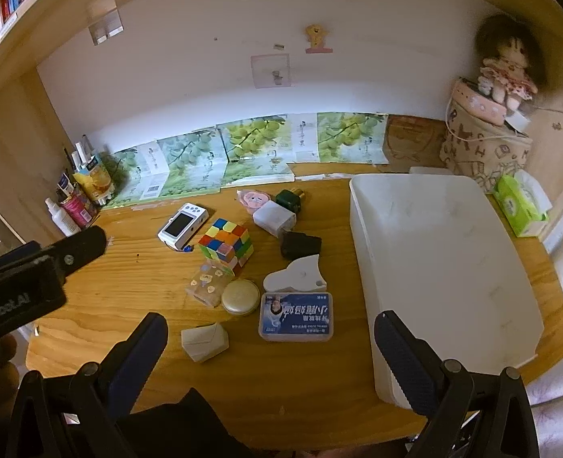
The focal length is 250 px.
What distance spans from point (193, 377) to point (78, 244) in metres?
0.255

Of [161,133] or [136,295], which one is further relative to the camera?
[161,133]

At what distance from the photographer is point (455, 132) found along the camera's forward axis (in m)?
0.410

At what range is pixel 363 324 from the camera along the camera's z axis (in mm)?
301

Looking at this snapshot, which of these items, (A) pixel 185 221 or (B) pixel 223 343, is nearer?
(B) pixel 223 343

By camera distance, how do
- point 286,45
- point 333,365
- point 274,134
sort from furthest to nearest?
point 274,134 → point 286,45 → point 333,365

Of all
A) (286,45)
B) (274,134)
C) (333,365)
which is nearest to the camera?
(333,365)

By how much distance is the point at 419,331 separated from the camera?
281 millimetres

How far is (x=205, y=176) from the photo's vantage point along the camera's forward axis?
542mm

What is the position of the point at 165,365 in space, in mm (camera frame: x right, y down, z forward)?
(-161, 189, 284)

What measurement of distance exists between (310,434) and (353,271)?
0.768ft

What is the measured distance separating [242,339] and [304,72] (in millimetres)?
469

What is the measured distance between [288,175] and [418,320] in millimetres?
363

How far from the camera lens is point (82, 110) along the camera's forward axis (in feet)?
1.356

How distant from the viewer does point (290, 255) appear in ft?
1.207

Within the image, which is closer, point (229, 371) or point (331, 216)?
point (229, 371)

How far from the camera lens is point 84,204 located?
0.471m

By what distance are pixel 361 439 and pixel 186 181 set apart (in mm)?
585

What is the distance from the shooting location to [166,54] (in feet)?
1.187

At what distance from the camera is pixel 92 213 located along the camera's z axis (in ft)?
1.641

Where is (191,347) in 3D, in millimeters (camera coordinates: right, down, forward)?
(-115, 151, 278)

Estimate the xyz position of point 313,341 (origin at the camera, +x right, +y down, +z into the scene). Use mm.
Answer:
(41, 143, 296)

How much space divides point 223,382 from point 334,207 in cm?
33.5
